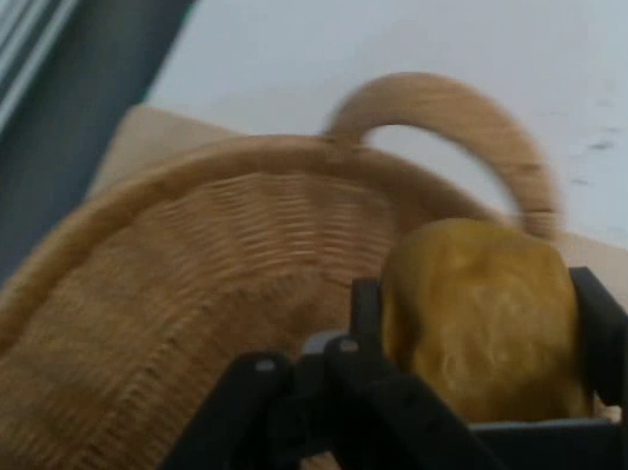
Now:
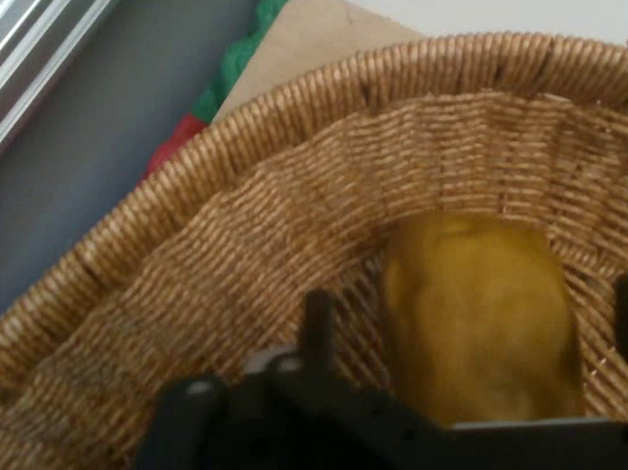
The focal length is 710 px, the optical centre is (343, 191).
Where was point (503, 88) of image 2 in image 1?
[259, 170]
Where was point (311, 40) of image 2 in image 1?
[148, 145]
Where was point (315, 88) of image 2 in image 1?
[126, 190]
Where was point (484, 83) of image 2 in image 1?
[247, 167]
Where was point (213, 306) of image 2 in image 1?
[89, 349]
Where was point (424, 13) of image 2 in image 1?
[229, 111]
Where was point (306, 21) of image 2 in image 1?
[143, 131]
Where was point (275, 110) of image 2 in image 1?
[104, 209]
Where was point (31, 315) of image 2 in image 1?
out of view
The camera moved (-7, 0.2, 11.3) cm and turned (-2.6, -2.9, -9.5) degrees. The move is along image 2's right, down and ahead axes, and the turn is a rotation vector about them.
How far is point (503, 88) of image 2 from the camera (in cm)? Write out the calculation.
In image 1: (259, 170)
Lens distortion: small
With the camera's turn undone = (259, 170) rotated by (2.6, 2.9, 9.5) degrees = (302, 127)
Disparity in x = 302 - 503 = -201 px
Pixels from centre = 302 - 343 = -41 px
Depth = (focal length · move right - pixels from centre · move ahead) / disparity = (710 · (-7) - (-41) · 11.3) / (-201) = (-4970 - (-463.3)) / (-201) = -4506.7 / (-201) = 22.4 cm
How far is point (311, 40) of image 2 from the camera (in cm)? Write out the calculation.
In image 1: (148, 145)
Lens distortion: small
With the camera's turn undone = (148, 145) rotated by (2.6, 2.9, 9.5) degrees = (198, 85)
Disparity in x = 198 - 311 = -113 px
Pixels from centre = 198 - 343 = -145 px
Depth = (focal length · move right - pixels from centre · move ahead) / disparity = (710 · (-7) - (-145) · 11.3) / (-113) = (-4970 - (-1638.5)) / (-113) = -3331.5 / (-113) = 29.5 cm
